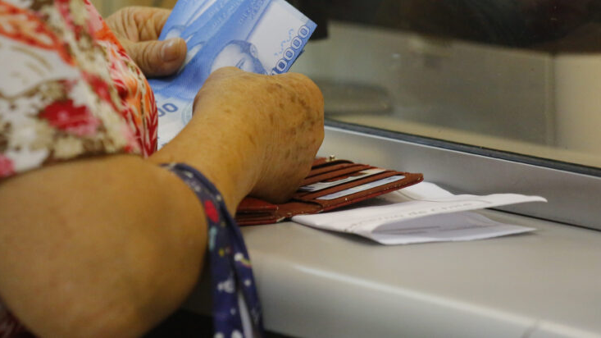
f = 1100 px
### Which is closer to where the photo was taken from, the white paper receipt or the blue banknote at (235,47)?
The white paper receipt.

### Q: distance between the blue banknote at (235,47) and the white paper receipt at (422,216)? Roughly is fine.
22 centimetres.

